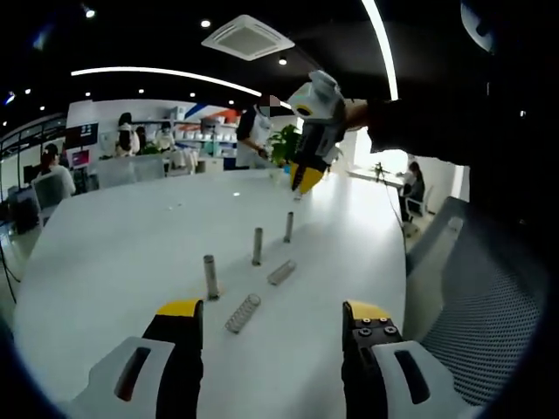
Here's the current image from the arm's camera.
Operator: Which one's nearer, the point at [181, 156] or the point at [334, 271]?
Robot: the point at [334, 271]
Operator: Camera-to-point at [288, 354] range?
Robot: about 5.4 in
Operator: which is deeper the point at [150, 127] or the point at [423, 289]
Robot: the point at [150, 127]
